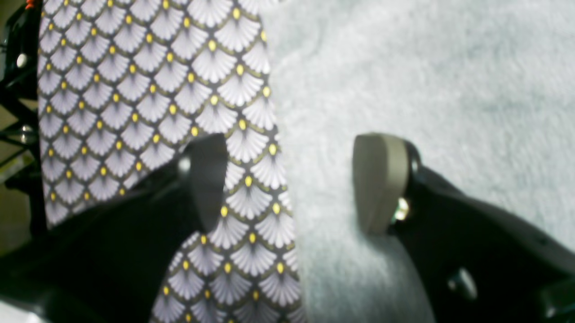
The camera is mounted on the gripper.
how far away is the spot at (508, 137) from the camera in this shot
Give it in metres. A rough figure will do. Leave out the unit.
0.12
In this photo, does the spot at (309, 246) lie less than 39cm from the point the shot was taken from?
Yes.
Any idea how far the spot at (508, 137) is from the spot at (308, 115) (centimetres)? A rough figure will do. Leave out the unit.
11
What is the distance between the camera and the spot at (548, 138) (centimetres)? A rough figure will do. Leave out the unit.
12
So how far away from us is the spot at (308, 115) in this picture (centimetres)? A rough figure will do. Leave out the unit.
15
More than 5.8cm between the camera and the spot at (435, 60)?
Yes.
